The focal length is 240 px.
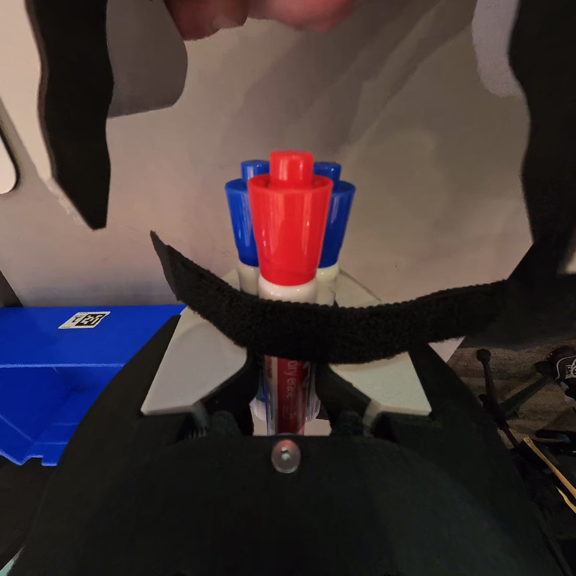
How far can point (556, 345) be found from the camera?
1.337 metres

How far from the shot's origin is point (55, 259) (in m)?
0.269

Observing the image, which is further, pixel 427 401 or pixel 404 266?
pixel 404 266

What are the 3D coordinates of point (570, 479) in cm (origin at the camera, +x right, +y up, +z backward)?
(104.2, -70.9, -89.2)

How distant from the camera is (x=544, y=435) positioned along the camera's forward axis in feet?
5.988

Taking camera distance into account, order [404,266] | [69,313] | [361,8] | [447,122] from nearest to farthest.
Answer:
[361,8] → [447,122] → [404,266] → [69,313]

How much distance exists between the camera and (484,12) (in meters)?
0.062

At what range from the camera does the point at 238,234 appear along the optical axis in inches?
2.76

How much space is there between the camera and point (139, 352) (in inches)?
3.02

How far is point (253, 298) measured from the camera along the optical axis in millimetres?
63

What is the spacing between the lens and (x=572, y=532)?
0.862m

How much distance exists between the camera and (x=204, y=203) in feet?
0.764

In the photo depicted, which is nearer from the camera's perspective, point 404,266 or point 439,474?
point 439,474

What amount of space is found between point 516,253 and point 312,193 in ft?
1.021

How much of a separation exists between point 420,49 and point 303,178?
20.7 centimetres

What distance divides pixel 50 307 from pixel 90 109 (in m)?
0.350

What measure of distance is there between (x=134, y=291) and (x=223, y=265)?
12.0 centimetres

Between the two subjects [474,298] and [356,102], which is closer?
[474,298]

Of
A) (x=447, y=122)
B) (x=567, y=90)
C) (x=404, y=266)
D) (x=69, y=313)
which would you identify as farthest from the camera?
(x=69, y=313)

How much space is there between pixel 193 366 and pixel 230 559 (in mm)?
44

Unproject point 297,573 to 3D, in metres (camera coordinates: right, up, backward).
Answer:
(0.001, -0.043, -0.036)

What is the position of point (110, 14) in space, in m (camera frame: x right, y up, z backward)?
(-0.048, 0.073, -0.065)

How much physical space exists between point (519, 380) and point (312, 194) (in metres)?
2.113
